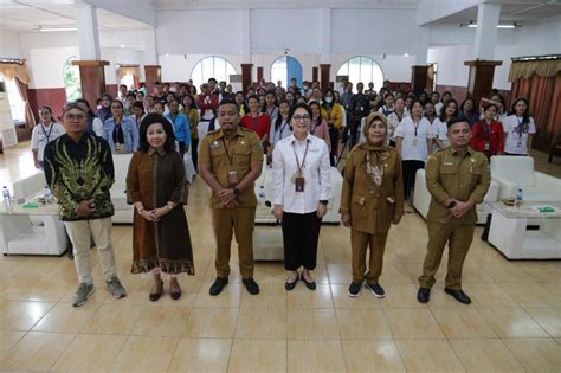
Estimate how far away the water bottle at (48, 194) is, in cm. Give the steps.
Endpoints: (44, 184), (50, 203)
Real size ~ 21.4 cm
Apparent size = sqrt((50 - 44)**2 + (203 - 184)**2) = 20 px
Focal length ~ 420 px
Depth = focal length * real size / apparent size = 420 * 21.4 / 20 = 449.4 cm
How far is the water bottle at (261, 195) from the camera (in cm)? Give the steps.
Endpoints: (260, 186), (262, 203)
Real size ~ 21.0 cm
Apparent size = sqrt((262 - 260)**2 + (203 - 186)**2) = 17 px
Depth = focal length * real size / apparent size = 420 * 21.0 / 17 = 518.8 cm
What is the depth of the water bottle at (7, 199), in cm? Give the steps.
Endpoints: (5, 185), (7, 211)
Real size ~ 27.2 cm
Apparent size = sqrt((7 - 5)**2 + (211 - 185)**2) = 26 px
Depth = focal length * real size / apparent size = 420 * 27.2 / 26 = 439.4 cm
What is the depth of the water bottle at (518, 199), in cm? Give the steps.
Endpoints: (519, 188), (518, 207)
Real size ~ 20.7 cm
Apparent size = sqrt((519 - 518)**2 + (207 - 188)**2) = 19 px
Depth = focal length * real size / apparent size = 420 * 20.7 / 19 = 457.6 cm
